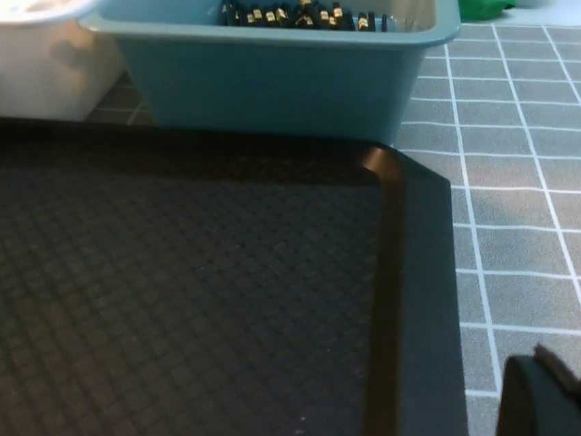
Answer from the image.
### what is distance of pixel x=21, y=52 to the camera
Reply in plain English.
From the viewpoint of this photo, pixel x=21, y=52 is 39.6 cm away.

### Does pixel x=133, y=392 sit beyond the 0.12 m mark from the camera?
Yes.

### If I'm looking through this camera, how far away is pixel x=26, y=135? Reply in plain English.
Measured from the camera, pixel x=26, y=135 is 43.7 cm away.

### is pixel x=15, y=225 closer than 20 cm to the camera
No.

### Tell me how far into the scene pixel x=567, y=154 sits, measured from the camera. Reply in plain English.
The distance from the camera to pixel x=567, y=154 is 41.1 cm.

